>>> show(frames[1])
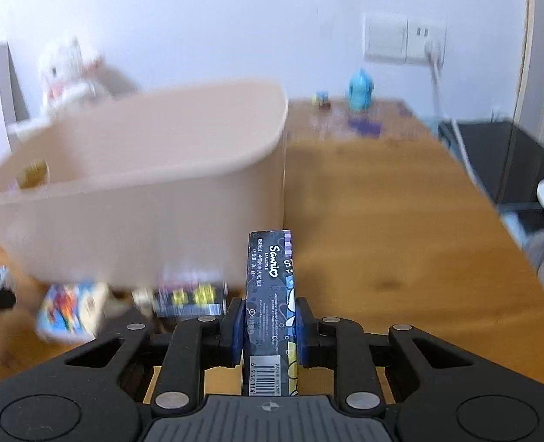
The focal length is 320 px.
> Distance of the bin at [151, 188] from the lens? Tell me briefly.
Around 0.174 m.
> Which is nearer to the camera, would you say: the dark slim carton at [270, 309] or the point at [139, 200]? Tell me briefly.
I'd say the dark slim carton at [270, 309].
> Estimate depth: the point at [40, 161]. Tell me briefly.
It's roughly 0.315 m from the lens.
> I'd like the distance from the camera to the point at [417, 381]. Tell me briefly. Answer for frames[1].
0.062 m.
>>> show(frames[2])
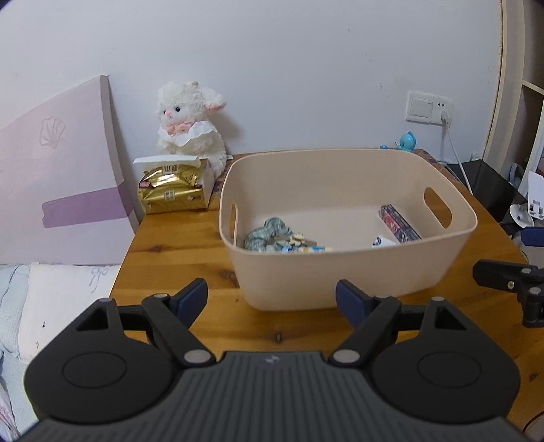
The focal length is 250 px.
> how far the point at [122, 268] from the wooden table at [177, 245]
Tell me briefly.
Approximately 0.103 m.
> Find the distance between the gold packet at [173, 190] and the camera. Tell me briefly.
Looks like 0.438 m.
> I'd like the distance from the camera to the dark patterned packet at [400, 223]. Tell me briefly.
I'd estimate 0.371 m.
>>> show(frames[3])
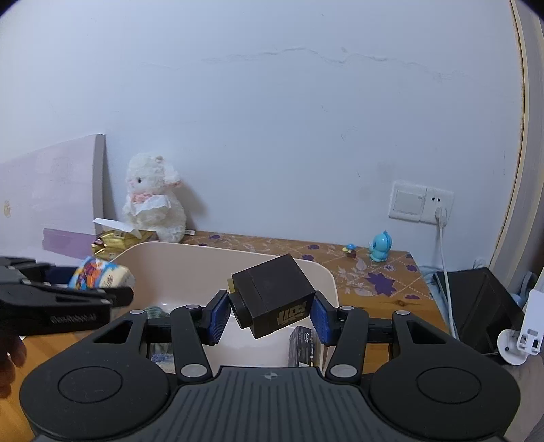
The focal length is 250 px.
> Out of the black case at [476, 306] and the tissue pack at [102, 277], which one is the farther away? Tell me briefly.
I think the black case.
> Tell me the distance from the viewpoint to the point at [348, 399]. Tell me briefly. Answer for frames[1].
That's 0.057 m.
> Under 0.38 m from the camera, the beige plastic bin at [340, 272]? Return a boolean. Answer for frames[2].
true
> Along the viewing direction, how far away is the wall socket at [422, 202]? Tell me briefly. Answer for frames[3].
Depth: 0.531 m.
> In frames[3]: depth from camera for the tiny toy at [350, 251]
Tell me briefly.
The camera is 0.559 m from the tiny toy at [350, 251].
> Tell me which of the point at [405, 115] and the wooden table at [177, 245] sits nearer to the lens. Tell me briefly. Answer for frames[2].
The wooden table at [177, 245] is the nearer one.
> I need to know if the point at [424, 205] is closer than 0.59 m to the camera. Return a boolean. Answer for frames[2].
true
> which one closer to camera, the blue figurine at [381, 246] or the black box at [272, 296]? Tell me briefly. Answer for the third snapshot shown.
The black box is nearer the lens.
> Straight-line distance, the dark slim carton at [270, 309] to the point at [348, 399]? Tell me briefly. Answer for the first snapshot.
I'd say 0.067 m.
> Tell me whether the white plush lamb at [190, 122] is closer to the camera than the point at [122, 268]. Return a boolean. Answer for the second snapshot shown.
false
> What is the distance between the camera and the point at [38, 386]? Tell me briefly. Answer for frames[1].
0.050 m or so.
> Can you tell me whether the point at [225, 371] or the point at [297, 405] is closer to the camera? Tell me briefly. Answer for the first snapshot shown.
The point at [297, 405], I think.
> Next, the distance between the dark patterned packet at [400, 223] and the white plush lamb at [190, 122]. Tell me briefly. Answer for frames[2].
roughly 0.440 m
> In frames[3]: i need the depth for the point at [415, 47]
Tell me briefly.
Close to 0.375 m.
